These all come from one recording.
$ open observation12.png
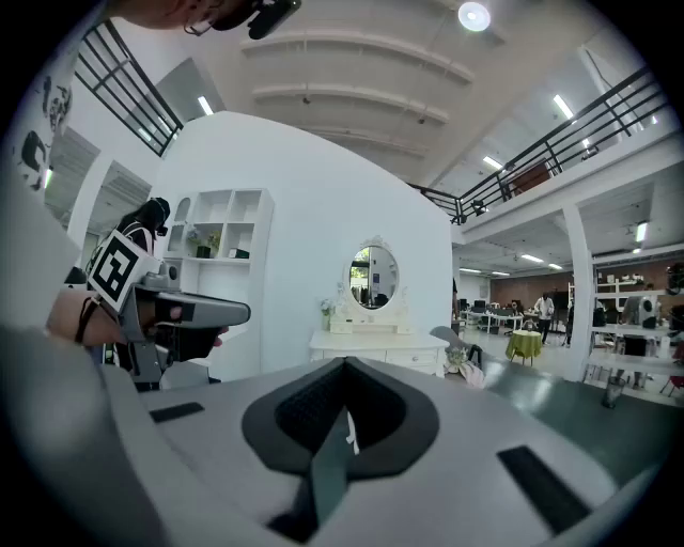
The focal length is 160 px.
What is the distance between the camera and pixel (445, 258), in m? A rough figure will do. 1.56
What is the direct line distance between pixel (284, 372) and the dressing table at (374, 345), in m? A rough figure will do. 1.04
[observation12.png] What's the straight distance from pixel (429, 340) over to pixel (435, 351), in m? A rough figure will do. 0.12
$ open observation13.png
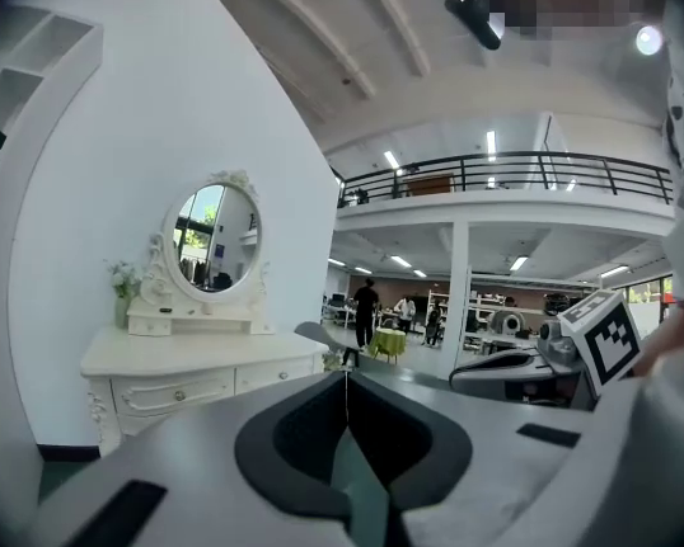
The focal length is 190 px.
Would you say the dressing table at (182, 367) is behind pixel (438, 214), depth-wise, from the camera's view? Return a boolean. false
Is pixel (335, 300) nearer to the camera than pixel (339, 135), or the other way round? pixel (339, 135)
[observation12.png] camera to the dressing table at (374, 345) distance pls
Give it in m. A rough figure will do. 1.01
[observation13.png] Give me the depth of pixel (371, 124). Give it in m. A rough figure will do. 3.86
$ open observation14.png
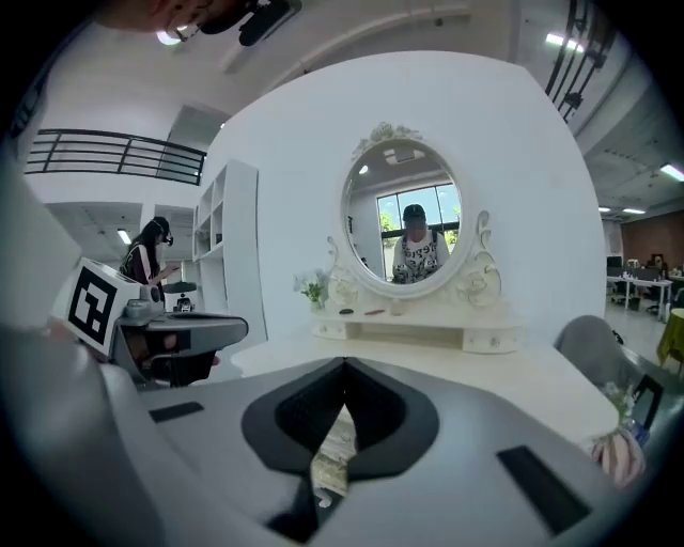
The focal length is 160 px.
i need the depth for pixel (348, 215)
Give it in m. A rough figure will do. 0.69
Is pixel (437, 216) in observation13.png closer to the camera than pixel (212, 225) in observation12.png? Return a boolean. false
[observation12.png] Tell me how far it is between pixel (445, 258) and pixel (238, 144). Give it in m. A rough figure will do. 2.77
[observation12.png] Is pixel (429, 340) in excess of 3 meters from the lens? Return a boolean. false
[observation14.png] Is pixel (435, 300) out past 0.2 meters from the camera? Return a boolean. true
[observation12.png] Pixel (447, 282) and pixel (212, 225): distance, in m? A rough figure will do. 2.31
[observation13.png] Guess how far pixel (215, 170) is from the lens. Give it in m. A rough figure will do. 0.83
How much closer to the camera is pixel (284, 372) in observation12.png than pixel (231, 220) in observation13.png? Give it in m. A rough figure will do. 0.89
